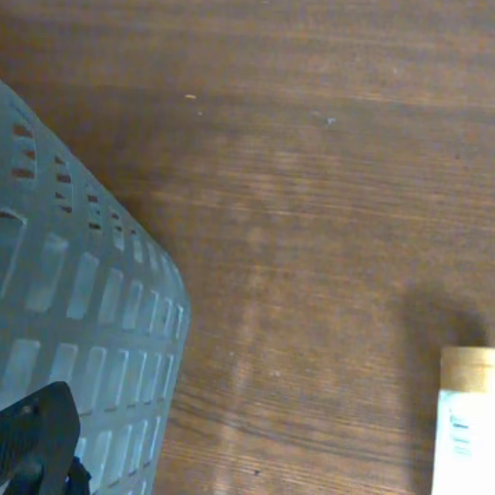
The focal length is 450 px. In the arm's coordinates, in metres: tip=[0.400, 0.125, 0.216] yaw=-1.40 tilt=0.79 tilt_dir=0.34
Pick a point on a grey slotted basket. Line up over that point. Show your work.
Grey slotted basket: at (25, 296)
Going straight down, the gripper lands at: (356, 399)
Gap right in the picture ≈ -0.098 m
Gap up in the picture ≈ 0.031 m
Picture right, in the arm's axes = (cos(yaw), sin(yaw)) = (cos(-1.40), sin(-1.40)) = (0.170, -0.985)
Picture up, in the arm's axes = (-sin(yaw), cos(yaw)) = (0.985, 0.170)
Move = gap right · picture right + gap up · picture up = -0.098 · (0.170, -0.985) + 0.031 · (0.985, 0.170) = (0.014, 0.102) m
New position = tip + move = (0.400, 0.125) + (0.014, 0.102) = (0.414, 0.227) m
Length of the move = √(0.014² + 0.102²) = 0.103 m
Lined up before the move (within 0.02 m)? 0.103 ≥ 0.02, so no
